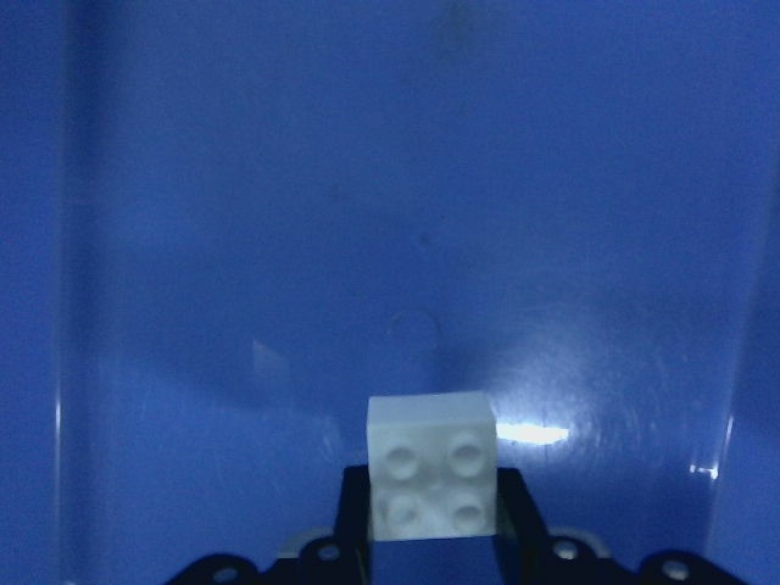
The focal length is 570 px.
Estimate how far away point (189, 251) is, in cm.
17.3
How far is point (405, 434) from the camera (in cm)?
13.4
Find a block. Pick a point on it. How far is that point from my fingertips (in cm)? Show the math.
Where the fingertips would meet: at (436, 497), depth ≈ 16.0 cm
Block: at (432, 441), depth ≈ 13.4 cm
Forward = object depth − fingertip depth = 13.4 − 16.0 = -2.6 cm
Right of the fingertips ≈ -0.3 cm
Down from the fingertips ≈ -2.3 cm
Straight-line distance = √(forward² + right² + down²) = √((-2.6)² + (-0.3)² + (-2.3)²) = 3.5 cm
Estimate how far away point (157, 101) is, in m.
0.167
